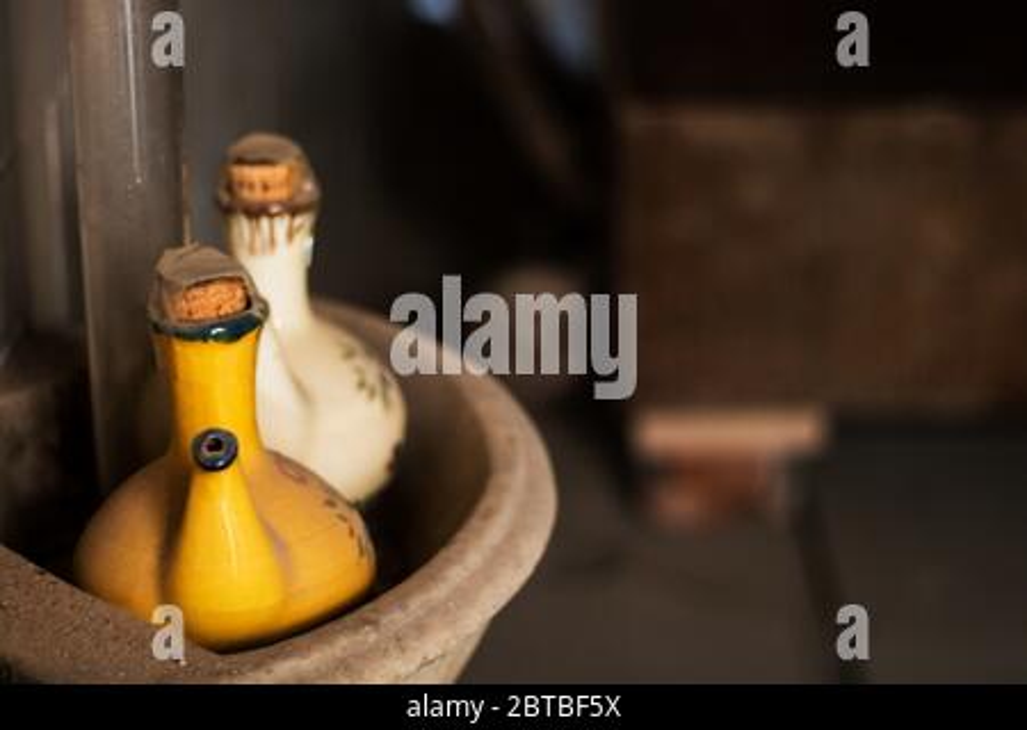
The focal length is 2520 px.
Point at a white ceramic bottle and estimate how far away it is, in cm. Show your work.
Location: (295, 341)
Opposite edges: (245, 140), (359, 500)
Size in the image = √((359 - 245)² + (500 - 140)²) = 378 px
Physical size ≈ 19.8 cm
Depth = focal length · physical size / size in the image = 2520 · 19.8 / 378 = 132.0 cm
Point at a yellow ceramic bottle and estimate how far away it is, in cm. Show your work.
Location: (222, 484)
Opposite edges: (186, 247), (245, 644)
Size in the image = √((245 - 186)² + (644 - 247)²) = 401 px
Physical size ≈ 18.7 cm
Depth = focal length · physical size / size in the image = 2520 · 18.7 / 401 = 117.5 cm
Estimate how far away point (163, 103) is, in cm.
126.5
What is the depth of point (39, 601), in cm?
116.1
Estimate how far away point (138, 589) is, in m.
1.182
